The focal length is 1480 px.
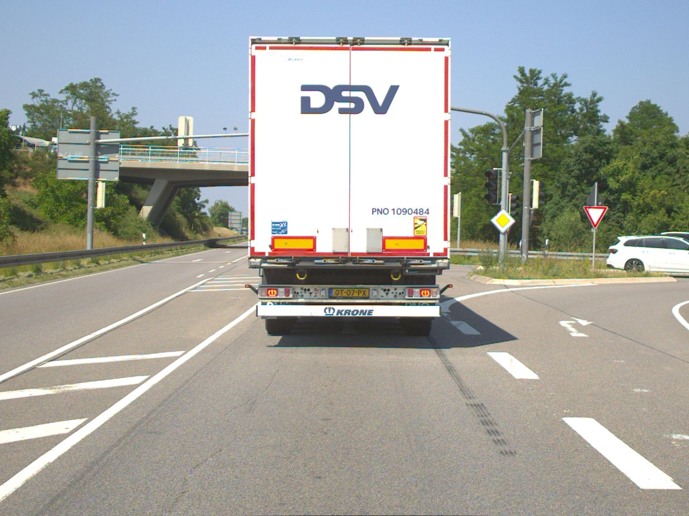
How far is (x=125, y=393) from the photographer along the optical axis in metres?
13.5

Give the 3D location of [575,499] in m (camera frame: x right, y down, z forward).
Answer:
(1.32, 1.38, 8.44)

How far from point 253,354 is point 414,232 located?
2652 mm

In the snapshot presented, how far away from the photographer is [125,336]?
819 inches

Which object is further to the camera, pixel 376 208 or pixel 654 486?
pixel 376 208

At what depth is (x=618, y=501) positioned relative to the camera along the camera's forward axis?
850 centimetres

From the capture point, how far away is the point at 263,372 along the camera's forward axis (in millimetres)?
15683

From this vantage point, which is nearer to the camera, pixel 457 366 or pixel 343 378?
pixel 343 378

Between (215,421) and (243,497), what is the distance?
3228 millimetres

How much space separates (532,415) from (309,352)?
6214mm

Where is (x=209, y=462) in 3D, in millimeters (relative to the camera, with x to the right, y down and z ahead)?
(-889, 1341, 9774)

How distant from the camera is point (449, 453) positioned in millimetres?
10120

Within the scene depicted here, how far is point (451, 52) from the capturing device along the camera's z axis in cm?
1852

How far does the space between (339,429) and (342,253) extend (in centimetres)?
741

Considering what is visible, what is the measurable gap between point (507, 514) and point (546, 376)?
7.62 m

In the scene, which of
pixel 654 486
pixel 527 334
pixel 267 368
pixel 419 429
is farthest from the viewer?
pixel 527 334

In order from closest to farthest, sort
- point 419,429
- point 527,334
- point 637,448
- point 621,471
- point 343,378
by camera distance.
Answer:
point 621,471 < point 637,448 < point 419,429 < point 343,378 < point 527,334

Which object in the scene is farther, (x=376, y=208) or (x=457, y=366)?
(x=376, y=208)

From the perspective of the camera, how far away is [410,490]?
8645 millimetres

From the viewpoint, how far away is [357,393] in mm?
13757

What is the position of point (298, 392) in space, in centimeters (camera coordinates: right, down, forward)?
(-43, 125, 1378)

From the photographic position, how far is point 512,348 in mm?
19213

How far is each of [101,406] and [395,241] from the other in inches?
264
